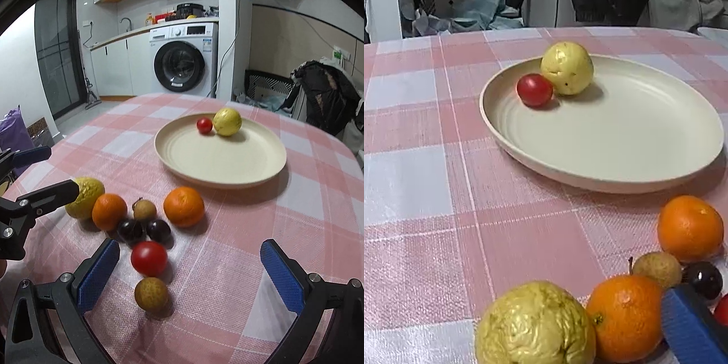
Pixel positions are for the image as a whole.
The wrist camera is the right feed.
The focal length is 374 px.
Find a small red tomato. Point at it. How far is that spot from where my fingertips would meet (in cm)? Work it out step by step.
Where the fingertips would meet: pixel (503, 272), depth ≈ 13.1 cm
Small red tomato: pixel (534, 89), depth ≈ 30.6 cm
Forward = object depth - fingertip depth = 30.6 - 13.1 = 17.5 cm
Right of the fingertips ≈ 2.6 cm
Down from the fingertips ≈ -10.7 cm
Straight-line distance = √(forward² + right² + down²) = √(17.5² + 2.6² + (-10.7)²) = 20.7 cm
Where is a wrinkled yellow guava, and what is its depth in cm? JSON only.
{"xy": [534, 351], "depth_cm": 11.8}
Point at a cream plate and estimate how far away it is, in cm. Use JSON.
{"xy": [636, 141], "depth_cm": 28.0}
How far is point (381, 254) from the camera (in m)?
0.203
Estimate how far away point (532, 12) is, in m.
1.389
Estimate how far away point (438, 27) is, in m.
1.349
